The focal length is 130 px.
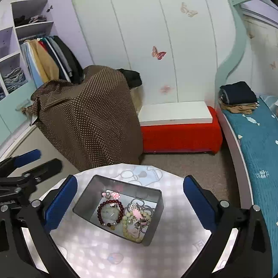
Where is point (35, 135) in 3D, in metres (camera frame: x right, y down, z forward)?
(-0.690, -0.023, 0.683)

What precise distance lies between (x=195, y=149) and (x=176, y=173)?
26.4 centimetres

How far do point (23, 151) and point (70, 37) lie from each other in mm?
1086

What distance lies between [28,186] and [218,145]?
3.989ft

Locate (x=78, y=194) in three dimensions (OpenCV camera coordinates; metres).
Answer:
(-0.158, 0.147, 0.300)

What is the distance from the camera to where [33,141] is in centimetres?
66.9

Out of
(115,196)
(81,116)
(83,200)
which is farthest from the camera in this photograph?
(81,116)

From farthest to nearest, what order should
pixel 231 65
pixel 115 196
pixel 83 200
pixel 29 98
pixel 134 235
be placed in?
pixel 231 65 → pixel 29 98 → pixel 115 196 → pixel 83 200 → pixel 134 235

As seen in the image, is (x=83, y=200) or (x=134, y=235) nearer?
(x=134, y=235)

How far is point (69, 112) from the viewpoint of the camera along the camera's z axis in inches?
22.66

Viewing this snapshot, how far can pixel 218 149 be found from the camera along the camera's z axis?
1035 mm

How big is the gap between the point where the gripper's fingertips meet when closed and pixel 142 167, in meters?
0.204

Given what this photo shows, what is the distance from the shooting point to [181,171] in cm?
107.9

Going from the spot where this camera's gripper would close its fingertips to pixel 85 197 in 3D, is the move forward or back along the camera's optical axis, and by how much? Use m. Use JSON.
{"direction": "forward", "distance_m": 0.099}

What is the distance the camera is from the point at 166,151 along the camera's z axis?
118.2cm

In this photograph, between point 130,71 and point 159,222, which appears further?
point 130,71

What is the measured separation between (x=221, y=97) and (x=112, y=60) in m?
1.011

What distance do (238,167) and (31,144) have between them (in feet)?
4.291

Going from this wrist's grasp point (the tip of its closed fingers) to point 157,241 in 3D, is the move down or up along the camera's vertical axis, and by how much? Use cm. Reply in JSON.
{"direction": "down", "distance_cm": 14.7}

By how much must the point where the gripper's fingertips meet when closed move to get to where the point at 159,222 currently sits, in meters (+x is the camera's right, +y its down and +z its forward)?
(0.050, 0.122, 0.086)

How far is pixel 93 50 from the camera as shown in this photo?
0.994 metres

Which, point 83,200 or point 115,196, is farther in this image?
point 115,196

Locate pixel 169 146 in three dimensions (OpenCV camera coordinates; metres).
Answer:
(0.265, 0.066, 1.135)

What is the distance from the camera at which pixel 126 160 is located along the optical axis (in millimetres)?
870

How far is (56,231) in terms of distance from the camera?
216 mm

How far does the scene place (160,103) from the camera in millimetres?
1266

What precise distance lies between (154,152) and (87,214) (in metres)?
1.034
